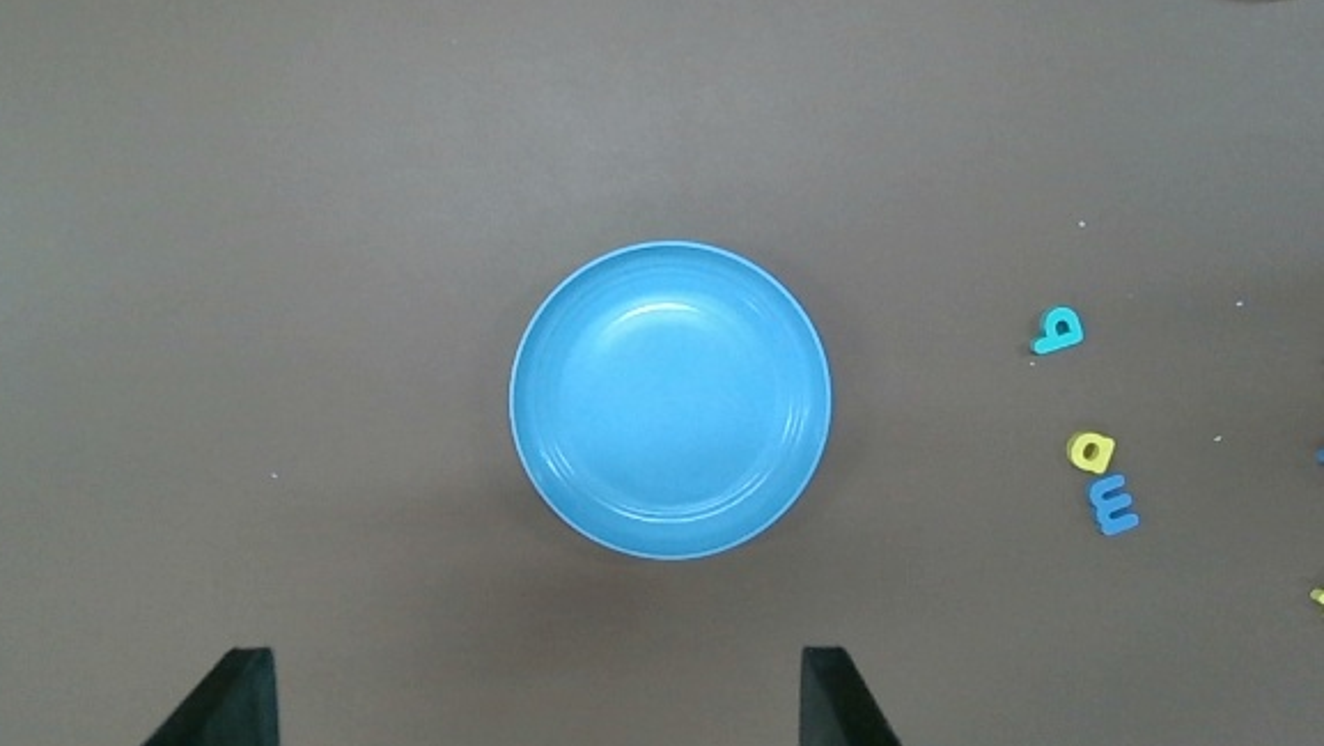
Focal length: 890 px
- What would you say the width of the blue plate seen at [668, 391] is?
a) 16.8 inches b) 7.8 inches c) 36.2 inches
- b)
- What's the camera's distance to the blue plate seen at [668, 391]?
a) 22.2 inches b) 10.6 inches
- a)
